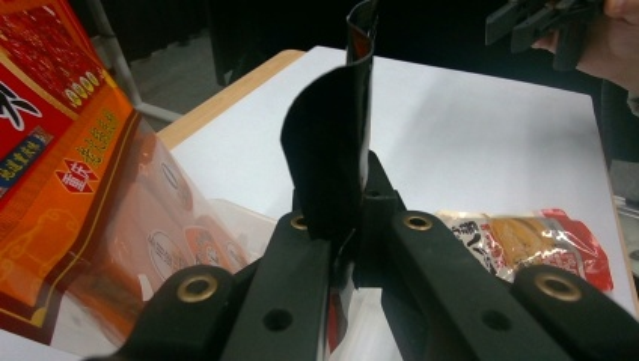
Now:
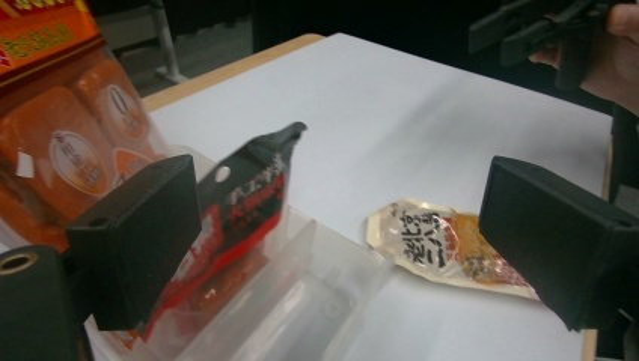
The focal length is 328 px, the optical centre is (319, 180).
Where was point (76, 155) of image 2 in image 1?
[165, 253]
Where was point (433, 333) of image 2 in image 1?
hidden
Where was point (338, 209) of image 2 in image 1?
hidden
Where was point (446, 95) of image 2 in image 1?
[439, 96]
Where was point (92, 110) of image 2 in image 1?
[158, 196]
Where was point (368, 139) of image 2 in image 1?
[382, 154]
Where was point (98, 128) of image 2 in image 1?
[168, 214]
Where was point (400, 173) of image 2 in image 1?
[423, 185]
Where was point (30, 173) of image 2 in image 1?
[151, 293]
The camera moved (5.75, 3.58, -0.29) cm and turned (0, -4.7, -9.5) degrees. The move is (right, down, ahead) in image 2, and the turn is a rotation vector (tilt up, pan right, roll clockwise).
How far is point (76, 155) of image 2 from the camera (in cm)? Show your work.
Match in image 1: (165, 253)
Lens distortion: small
Corrected for the turn = (165, 253) rotated by (0, 4.7, 9.5) degrees = (187, 227)
Parallax in x = 187 - 76 = 111 px
Pixels from centre = 187 - 319 = -132 px
Depth = (focal length * move right - pixels from centre * move ahead) / parallax = (328 * 5.75 - (-132) * (-0.29)) / 111 = (1886 - 38.28) / 111 = 1847.72 / 111 = 16.6 cm
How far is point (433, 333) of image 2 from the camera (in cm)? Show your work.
Match in image 1: hidden, so can't triangulate
Depth by eye ≈ 24.1 cm
